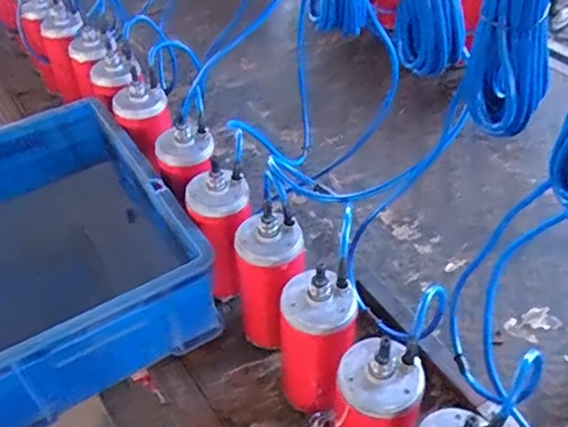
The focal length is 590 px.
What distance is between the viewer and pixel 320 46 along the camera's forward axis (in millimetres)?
1070

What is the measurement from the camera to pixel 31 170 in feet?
2.880

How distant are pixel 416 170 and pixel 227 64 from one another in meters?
0.675

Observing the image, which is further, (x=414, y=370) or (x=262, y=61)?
(x=262, y=61)

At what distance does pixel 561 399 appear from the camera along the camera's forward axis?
693mm

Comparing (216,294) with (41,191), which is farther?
(41,191)

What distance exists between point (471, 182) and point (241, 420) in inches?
20.92

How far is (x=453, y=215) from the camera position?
89.2 cm

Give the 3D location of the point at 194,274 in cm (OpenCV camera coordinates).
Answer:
(-9.9, 6.7, 64.4)

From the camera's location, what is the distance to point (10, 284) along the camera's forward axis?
1017mm

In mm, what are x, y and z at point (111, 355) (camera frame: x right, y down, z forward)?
(-190, 156, 645)

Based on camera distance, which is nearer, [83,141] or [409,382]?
[409,382]

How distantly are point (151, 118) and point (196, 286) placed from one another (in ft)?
1.003

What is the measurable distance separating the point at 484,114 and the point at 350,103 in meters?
0.556

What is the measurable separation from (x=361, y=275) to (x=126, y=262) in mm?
502

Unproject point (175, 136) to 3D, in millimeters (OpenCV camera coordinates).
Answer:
(-137, -98, 746)

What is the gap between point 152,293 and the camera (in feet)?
2.062

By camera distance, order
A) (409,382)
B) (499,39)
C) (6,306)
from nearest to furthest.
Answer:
1. (499,39)
2. (409,382)
3. (6,306)

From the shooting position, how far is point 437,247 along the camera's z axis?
0.846m

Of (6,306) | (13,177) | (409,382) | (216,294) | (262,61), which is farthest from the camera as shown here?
(262,61)

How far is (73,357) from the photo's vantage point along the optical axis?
2.005 feet

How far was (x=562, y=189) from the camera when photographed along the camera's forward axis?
17.07 inches

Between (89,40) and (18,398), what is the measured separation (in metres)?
0.578
